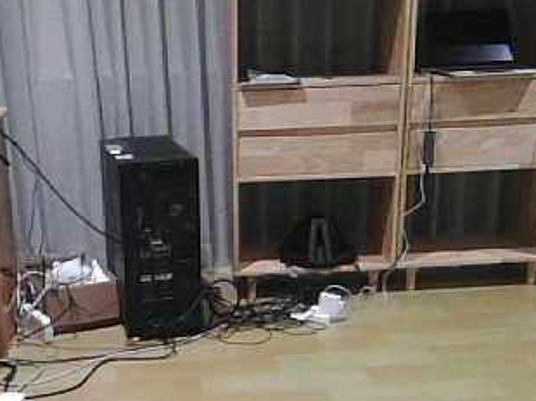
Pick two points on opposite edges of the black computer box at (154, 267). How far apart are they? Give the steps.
Physical size ≈ 67.4 cm
Edges: (148, 138), (158, 338)
Size in the image = √((158 - 148)² + (338 - 138)²) = 200 px
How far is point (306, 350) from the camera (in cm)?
268.9
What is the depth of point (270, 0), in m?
3.13
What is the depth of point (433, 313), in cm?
296.9
